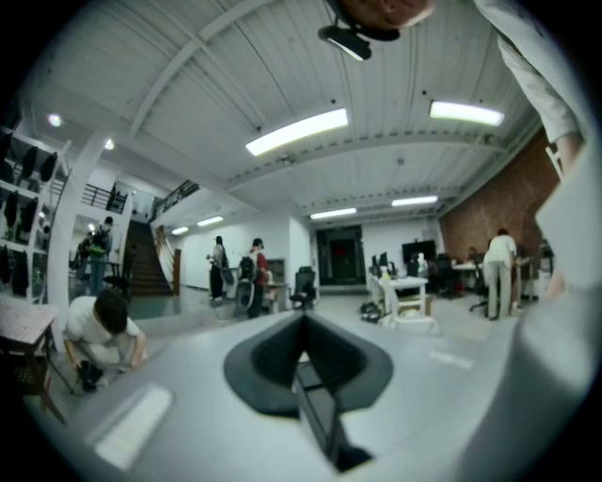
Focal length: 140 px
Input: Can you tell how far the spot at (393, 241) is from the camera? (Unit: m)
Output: around 4.401 meters
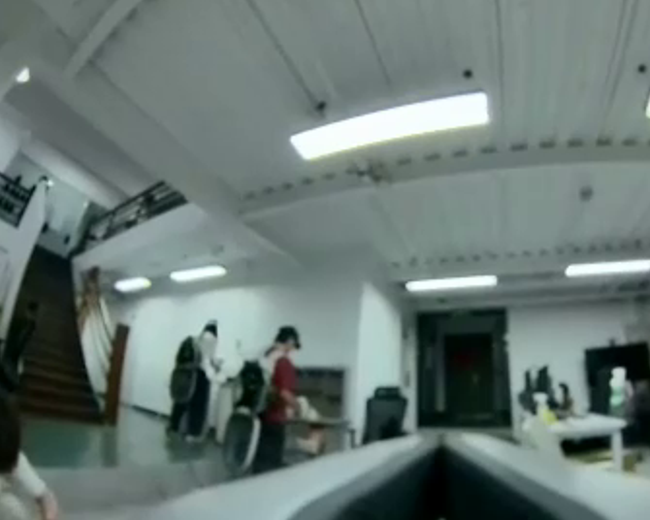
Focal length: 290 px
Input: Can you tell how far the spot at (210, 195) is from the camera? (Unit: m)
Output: around 2.980 meters
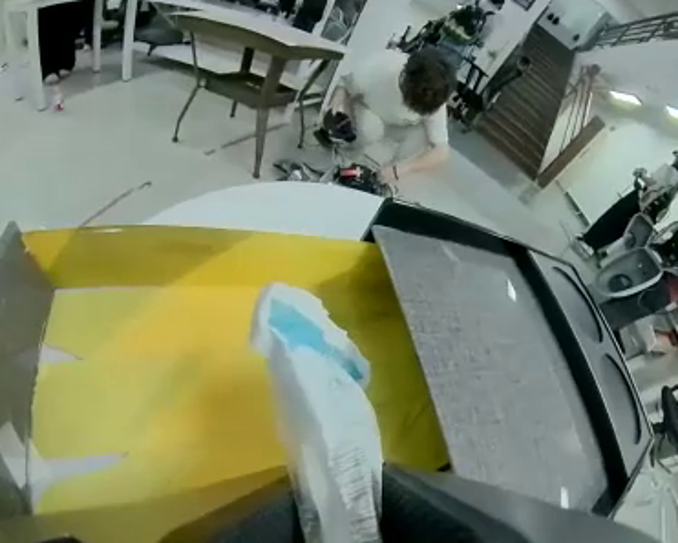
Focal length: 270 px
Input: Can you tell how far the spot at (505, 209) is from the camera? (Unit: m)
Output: around 2.267 meters
